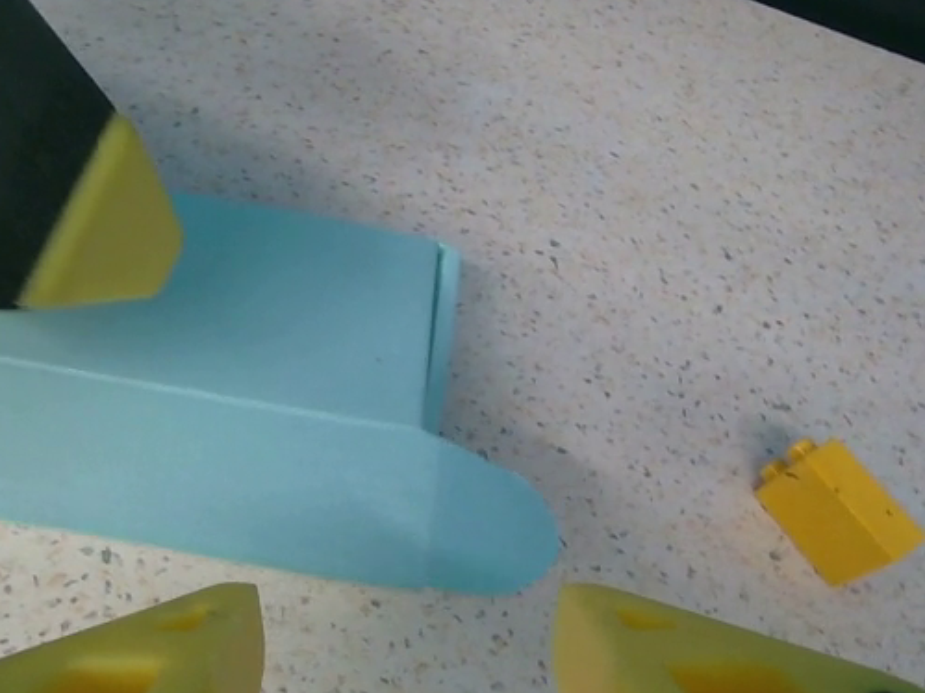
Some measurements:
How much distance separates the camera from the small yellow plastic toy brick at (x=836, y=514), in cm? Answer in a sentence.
The scene depth at the small yellow plastic toy brick at (x=836, y=514) is 22.4 cm.
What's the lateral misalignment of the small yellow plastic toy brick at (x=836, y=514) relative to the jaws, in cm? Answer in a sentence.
I need to move sideways to line up with the small yellow plastic toy brick at (x=836, y=514), and the move is 13.5 cm right.
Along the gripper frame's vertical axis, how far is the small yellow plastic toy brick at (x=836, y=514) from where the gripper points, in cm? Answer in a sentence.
The TCP, moving up or down in gripper coordinates to center on the small yellow plastic toy brick at (x=836, y=514), needs to go 7.3 cm down.
